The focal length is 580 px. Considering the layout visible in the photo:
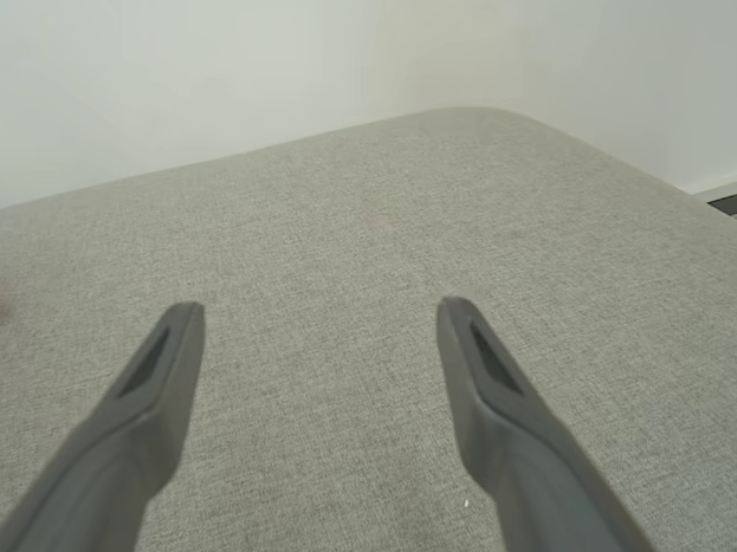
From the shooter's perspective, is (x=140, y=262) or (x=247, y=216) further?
(x=247, y=216)

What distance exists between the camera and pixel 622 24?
0.696 metres

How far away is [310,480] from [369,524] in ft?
0.085

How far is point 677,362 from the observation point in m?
0.230

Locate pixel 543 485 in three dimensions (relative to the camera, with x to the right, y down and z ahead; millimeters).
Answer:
(22, 27, 73)

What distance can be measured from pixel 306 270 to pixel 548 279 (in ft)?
0.387

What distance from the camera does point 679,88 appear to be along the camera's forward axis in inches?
30.11

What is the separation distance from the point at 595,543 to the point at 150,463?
0.060m

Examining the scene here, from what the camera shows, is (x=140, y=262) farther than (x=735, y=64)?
No

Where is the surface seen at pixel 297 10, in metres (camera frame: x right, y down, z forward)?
(-0.070, -0.260, 0.574)

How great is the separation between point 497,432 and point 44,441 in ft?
0.646

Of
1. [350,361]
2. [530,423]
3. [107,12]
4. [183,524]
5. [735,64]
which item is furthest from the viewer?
[735,64]

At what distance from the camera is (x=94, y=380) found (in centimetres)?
23.7

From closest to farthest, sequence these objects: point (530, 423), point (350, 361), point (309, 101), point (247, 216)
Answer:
1. point (530, 423)
2. point (350, 361)
3. point (247, 216)
4. point (309, 101)

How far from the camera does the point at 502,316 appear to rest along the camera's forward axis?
0.846 ft

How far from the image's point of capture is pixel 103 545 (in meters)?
0.065

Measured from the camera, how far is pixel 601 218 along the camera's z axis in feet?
1.061

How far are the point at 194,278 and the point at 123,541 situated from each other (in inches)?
9.16

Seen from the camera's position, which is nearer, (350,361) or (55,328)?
(350,361)

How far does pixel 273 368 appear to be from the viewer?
23.8 centimetres

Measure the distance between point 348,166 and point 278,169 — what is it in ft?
0.171

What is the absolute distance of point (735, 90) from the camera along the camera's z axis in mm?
795

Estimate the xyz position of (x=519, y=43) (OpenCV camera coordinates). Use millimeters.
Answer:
(169, -260, 665)
